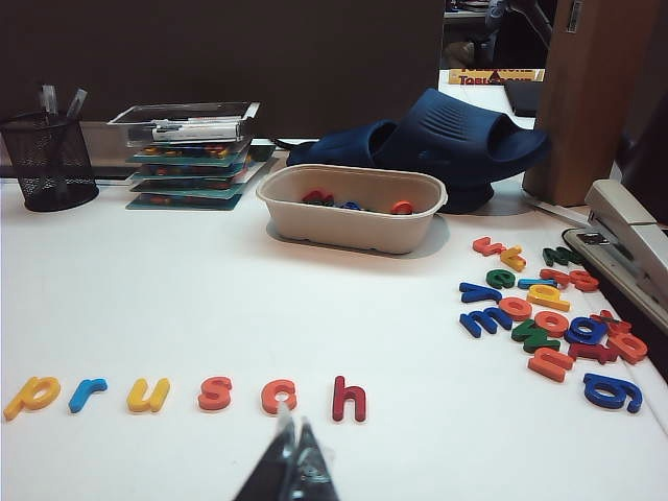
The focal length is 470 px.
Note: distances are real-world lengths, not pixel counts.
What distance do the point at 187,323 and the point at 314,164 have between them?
292 mm

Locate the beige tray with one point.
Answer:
[349,209]

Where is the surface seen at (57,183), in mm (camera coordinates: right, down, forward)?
(-332, -77, 561)

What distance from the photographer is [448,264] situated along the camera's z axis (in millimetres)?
442

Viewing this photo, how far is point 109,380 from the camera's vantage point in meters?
0.320

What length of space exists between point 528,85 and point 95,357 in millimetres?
1015

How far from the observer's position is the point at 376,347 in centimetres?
34.3

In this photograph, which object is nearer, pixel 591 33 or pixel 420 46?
pixel 591 33

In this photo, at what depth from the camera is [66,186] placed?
56.7 cm

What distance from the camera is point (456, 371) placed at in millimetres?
321

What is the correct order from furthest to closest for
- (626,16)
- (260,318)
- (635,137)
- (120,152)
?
(120,152) > (635,137) > (626,16) > (260,318)

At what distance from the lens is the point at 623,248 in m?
0.410

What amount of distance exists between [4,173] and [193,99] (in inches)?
11.26

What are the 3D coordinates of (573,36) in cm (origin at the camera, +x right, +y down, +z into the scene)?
(23.2, -21.2, 47.5)

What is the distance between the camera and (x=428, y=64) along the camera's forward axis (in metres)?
0.654

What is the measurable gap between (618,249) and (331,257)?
0.842 feet

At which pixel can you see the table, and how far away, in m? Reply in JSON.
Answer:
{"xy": [157, 313], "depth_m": 0.383}

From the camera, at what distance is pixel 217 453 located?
0.880 feet

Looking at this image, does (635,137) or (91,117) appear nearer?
(635,137)

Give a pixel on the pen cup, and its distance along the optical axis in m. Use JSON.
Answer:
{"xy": [47, 156], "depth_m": 0.544}

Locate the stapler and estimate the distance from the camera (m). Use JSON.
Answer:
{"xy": [631, 245], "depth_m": 0.388}
